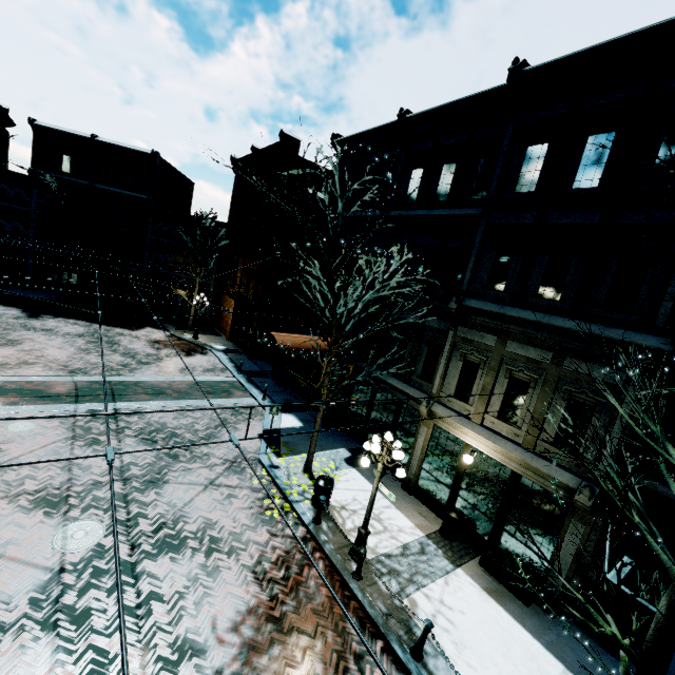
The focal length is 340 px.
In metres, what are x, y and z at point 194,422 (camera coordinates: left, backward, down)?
(6.14, -14.51, 3.65)

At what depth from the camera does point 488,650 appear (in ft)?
24.5

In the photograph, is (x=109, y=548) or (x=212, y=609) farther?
(x=109, y=548)

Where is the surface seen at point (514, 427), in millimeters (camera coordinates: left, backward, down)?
(-5165, -9867, 2636)

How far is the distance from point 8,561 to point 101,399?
27.6ft

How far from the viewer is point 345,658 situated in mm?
6801

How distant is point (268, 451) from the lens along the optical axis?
13.3 metres

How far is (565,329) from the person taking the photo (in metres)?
8.72

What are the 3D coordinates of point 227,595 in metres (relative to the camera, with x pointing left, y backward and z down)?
(2.46, -7.52, 5.75)

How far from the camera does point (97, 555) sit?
7750 mm

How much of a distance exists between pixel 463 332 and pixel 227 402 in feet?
39.1

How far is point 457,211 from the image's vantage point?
12.0 metres

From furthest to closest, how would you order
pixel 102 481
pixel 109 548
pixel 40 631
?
pixel 102 481 > pixel 109 548 > pixel 40 631

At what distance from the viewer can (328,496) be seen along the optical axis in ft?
35.0

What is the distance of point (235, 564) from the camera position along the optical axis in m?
8.30

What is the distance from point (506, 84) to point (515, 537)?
1354 cm

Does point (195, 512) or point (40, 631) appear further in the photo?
point (195, 512)

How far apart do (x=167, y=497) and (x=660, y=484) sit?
1256 cm

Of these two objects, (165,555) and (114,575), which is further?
(165,555)

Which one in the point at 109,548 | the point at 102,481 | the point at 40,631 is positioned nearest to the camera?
the point at 40,631

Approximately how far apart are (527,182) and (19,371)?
21794mm

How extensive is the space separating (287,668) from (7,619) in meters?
5.21

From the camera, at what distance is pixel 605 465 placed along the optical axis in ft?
18.5
